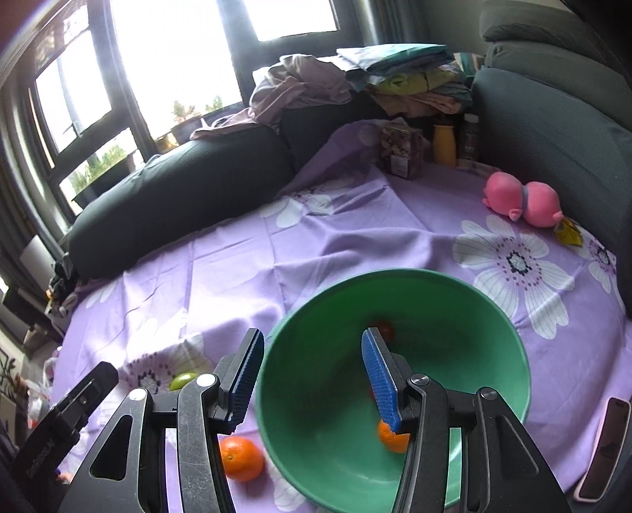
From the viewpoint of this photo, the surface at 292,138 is 0.54 meters away.
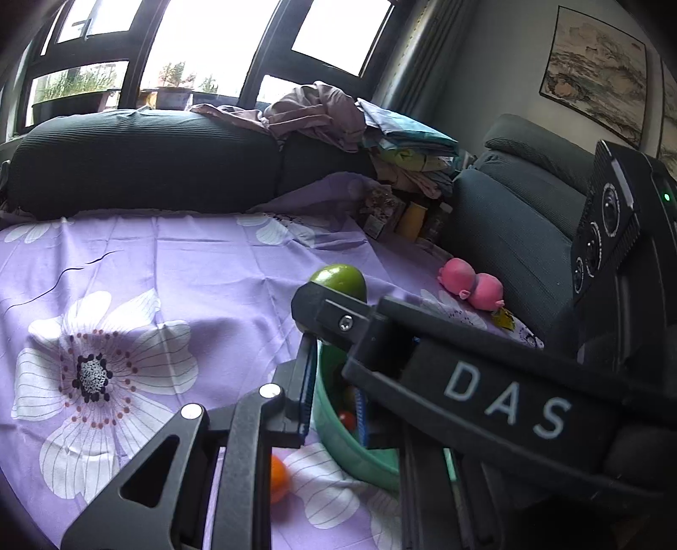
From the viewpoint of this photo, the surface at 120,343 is 0.18 meters away.
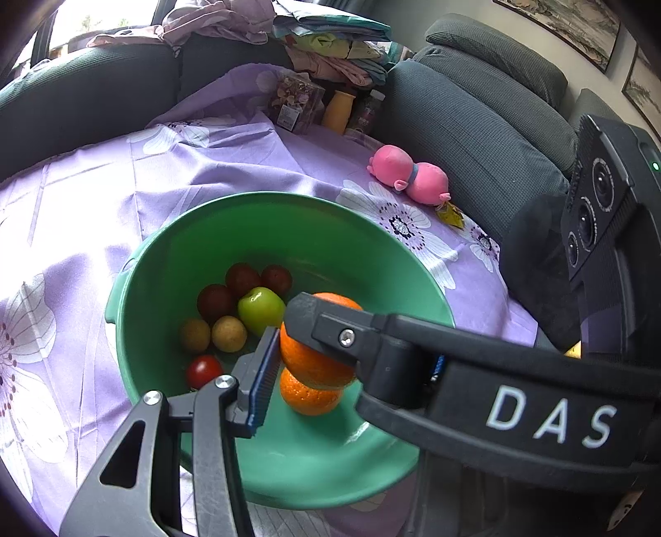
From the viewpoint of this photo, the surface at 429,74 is 0.58 meters away.
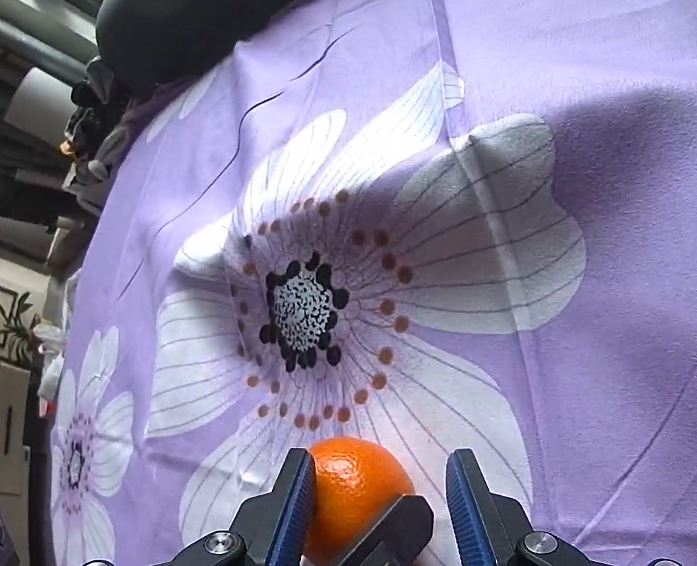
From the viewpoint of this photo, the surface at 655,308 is 0.10 meters away.
